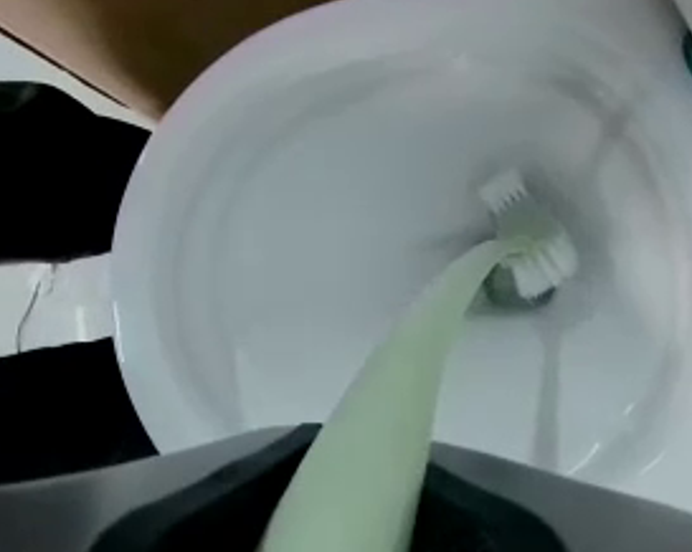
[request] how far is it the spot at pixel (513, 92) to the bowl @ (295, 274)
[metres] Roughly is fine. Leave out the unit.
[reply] 0.23
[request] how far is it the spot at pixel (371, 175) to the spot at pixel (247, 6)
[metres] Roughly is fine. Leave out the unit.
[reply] 0.21
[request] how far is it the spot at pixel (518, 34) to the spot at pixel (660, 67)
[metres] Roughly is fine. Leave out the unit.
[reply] 0.09
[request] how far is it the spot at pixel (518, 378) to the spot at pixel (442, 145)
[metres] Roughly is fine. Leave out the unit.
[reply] 0.20
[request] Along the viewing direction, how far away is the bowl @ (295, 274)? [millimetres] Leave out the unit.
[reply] 331
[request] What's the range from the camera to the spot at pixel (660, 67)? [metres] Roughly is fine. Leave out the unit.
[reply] 0.16
